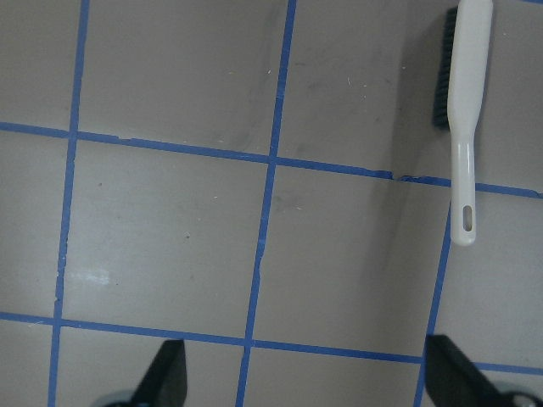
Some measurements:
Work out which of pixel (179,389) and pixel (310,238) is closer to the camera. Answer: pixel (179,389)
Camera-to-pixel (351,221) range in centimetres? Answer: around 50.2 centimeters
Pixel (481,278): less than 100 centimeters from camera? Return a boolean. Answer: true
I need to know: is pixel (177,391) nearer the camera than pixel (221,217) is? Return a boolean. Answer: true
